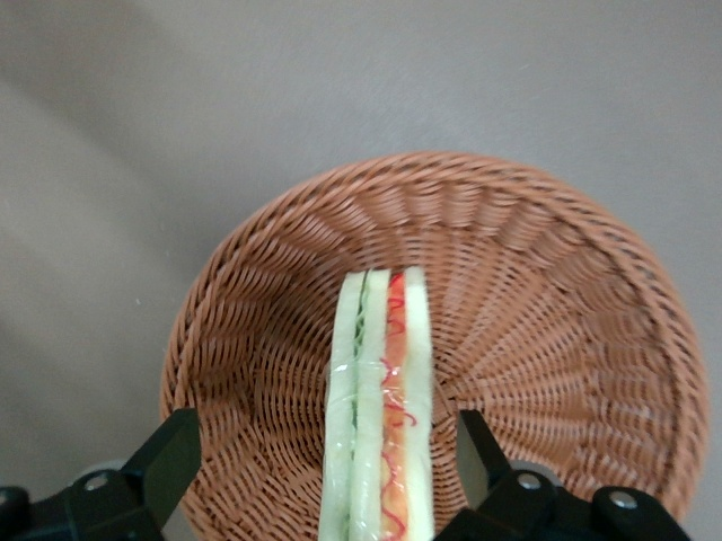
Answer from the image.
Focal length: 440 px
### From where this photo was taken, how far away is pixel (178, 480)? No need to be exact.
About 0.13 m

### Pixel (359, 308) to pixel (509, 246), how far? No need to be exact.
About 0.10 m

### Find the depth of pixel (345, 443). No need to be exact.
About 0.20 m

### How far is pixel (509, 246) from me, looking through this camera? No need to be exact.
About 0.26 m

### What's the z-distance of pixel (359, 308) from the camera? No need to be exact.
About 0.23 m

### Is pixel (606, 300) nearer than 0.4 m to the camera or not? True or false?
True

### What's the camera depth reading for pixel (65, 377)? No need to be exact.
About 0.29 m

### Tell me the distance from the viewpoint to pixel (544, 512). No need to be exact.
About 0.09 m

